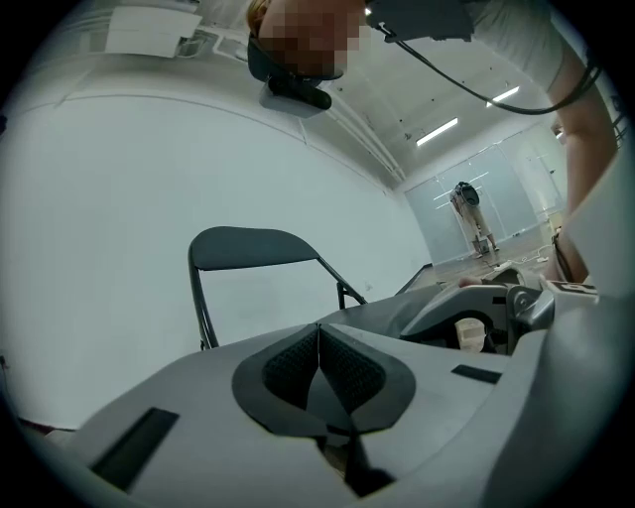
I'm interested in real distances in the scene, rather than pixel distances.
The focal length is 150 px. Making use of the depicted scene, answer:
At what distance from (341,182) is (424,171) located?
3.591 m

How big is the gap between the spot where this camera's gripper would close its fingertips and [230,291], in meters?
0.652

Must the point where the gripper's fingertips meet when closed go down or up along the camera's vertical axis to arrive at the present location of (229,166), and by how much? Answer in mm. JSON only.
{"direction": "up", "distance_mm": 603}

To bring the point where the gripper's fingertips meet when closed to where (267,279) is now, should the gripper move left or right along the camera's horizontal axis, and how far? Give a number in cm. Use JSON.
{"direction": "left", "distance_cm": 26.9}

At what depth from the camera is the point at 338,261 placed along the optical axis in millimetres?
1221

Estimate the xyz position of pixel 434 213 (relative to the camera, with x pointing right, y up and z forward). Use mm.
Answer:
(3294, 1121, 3531)

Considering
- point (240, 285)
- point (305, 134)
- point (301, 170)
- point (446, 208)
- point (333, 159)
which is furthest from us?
point (446, 208)

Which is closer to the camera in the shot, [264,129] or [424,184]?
[264,129]

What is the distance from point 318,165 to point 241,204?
1.122 meters

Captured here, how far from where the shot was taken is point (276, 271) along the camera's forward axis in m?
0.804

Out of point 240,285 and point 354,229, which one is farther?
point 354,229

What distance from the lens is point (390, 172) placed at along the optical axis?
11.090 ft

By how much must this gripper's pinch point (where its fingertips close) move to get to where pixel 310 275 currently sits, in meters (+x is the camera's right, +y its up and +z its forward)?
(-0.056, -0.089, 0.850)

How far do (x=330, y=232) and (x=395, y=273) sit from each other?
1369 mm

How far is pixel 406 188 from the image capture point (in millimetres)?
3941

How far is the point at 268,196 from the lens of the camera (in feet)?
3.063

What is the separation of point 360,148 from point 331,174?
2253mm

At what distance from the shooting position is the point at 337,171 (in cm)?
180.8

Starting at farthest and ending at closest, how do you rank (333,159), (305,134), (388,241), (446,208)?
(446,208)
(388,241)
(333,159)
(305,134)

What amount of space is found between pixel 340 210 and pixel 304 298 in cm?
100.8

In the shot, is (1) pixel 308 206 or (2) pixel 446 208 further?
(2) pixel 446 208

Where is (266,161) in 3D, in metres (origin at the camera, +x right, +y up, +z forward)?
(-0.392, 0.710, 1.012)

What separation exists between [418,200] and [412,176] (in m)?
0.783

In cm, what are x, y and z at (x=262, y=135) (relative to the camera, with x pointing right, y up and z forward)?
(-48.0, 103.3, 106.5)

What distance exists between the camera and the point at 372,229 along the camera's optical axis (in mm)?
1929

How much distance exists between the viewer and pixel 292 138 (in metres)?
1.353

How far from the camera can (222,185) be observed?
0.728m
